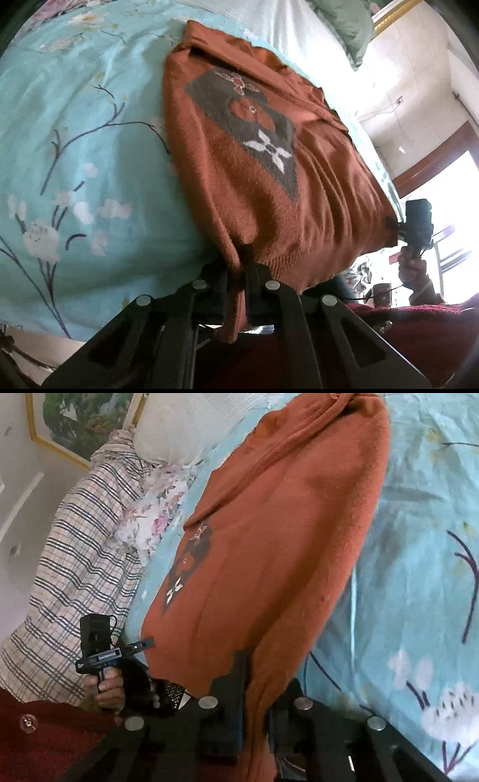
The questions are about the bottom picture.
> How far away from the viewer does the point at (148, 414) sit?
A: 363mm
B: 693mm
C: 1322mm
B: 693mm
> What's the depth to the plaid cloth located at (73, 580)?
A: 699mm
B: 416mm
A: 699mm
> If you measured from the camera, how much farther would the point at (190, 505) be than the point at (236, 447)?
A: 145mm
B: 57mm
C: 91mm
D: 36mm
A: 145mm
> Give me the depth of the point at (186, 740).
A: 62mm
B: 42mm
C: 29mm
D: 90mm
A: 62mm
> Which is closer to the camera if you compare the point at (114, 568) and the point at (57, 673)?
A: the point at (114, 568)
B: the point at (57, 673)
B: the point at (57, 673)
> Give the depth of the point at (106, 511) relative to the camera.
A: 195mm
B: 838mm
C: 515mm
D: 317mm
B: 838mm
